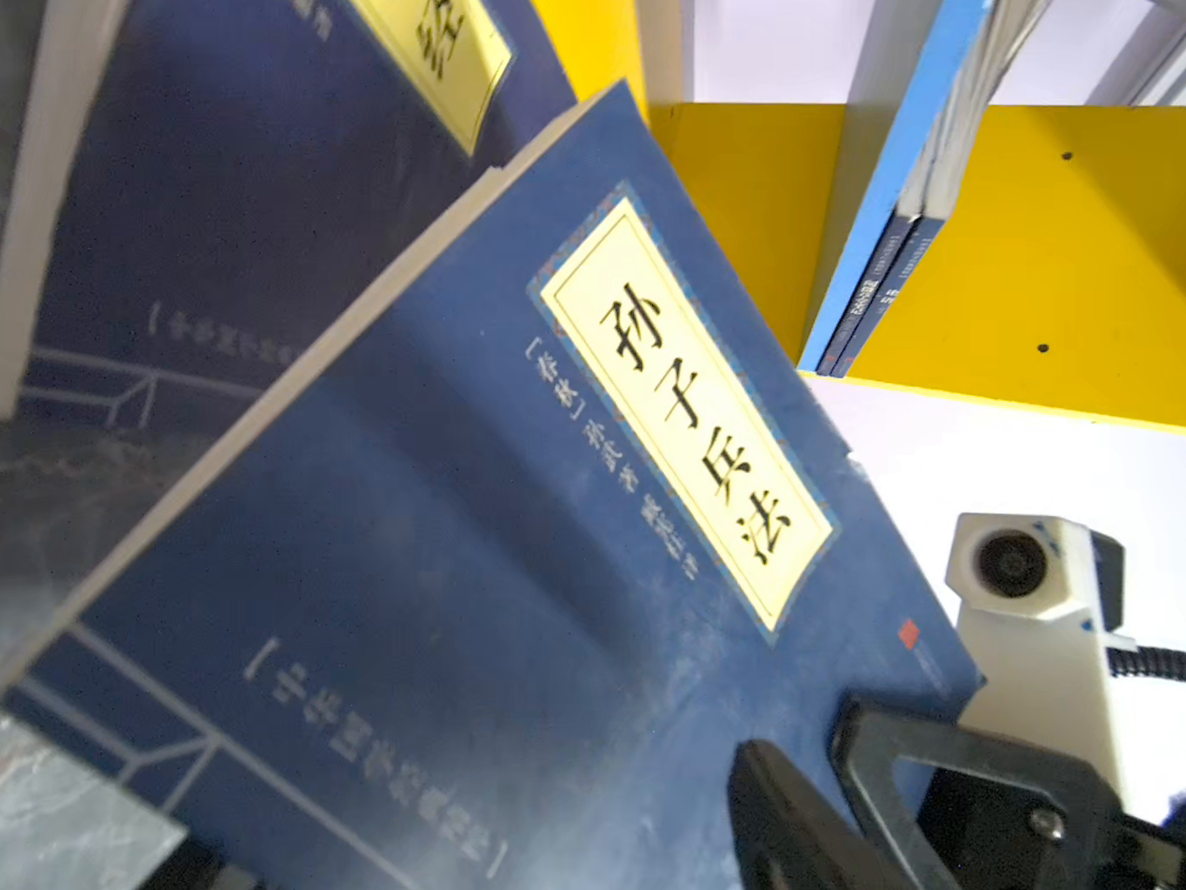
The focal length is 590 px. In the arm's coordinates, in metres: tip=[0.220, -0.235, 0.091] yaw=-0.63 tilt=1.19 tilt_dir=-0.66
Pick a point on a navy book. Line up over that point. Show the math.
Navy book: pixel (529, 559)
Where the gripper would land: (502, 784)
Error right in the image ≈ 0.016 m
Error up in the image ≈ 0.029 m
Image right, in the arm's axes = (cos(yaw), sin(yaw)) = (cos(-0.63), sin(-0.63)) = (0.808, -0.589)
Image up, in the arm's axes = (-sin(yaw), cos(yaw)) = (0.589, 0.808)
Move = error right * image right + error up * image up = 0.016 * (0.808, -0.589) + 0.029 * (0.589, 0.808) = (0.030, 0.014) m
New position = tip + move = (0.220, -0.235) + (0.030, 0.014) = (0.250, -0.221) m
Distance to move = sqrt(0.030^2 + 0.014^2) = 0.033 m
Lined up before the move (within 0.02 m)? 0.033 >= 0.02, so no
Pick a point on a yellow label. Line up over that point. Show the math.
Yellow label: pixel (628, 317)
Where the gripper would land: (502, 784)
Error right in the image ≈ 0.053 m
Error up in the image ≈ 0.057 m
Image right, in the arm's axes = (cos(yaw), sin(yaw)) = (cos(-0.63), sin(-0.63)) = (0.808, -0.589)
Image up, in the arm's axes = (-sin(yaw), cos(yaw)) = (0.589, 0.808)
Move = error right * image right + error up * image up = 0.053 * (0.808, -0.589) + 0.057 * (0.589, 0.808) = (0.076, 0.015) m
New position = tip + move = (0.220, -0.235) + (0.076, 0.015) = (0.296, -0.220) m
Distance to move = sqrt(0.076^2 + 0.015^2) = 0.077 m
Lined up before the move (within 0.02 m)? 0.077 >= 0.02, so no
